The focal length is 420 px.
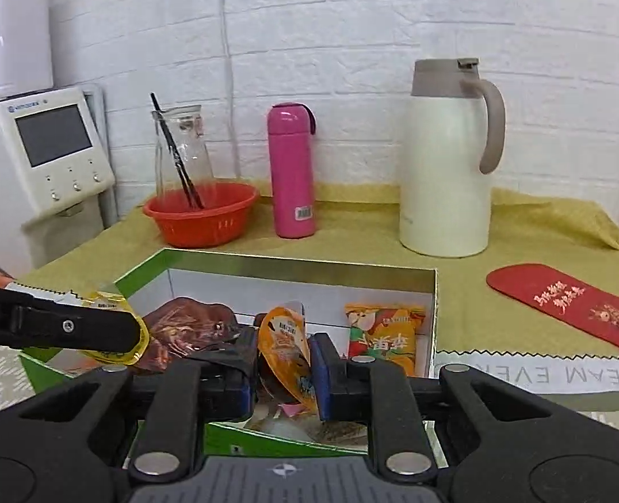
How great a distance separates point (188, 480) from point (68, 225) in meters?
0.835

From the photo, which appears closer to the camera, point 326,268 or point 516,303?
point 326,268

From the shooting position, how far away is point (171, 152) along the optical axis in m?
0.615

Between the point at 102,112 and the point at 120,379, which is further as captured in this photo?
the point at 102,112

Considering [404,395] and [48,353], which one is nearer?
[404,395]

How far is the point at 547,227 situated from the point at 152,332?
572mm

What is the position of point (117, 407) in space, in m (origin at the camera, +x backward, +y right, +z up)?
(-0.074, -0.037, -0.031)

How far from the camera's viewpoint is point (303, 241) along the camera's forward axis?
65.0cm

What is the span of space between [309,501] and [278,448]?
0.529ft

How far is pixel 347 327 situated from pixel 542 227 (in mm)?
390

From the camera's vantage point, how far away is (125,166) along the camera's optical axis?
81.7 centimetres

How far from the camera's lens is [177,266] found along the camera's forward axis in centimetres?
44.4

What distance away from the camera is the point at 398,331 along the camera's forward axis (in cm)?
35.6

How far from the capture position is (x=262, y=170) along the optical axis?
2.413ft

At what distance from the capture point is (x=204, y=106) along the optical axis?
720 mm

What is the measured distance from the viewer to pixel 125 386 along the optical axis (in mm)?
80

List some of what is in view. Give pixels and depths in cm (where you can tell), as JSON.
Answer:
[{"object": "orange-and-green packet", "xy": [380, 334], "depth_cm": 35.9}, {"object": "orange snack packet", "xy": [284, 349]}, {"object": "cream jug", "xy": [447, 159], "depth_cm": 52.0}]

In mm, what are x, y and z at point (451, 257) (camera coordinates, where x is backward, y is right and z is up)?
(-563, 193, -9)
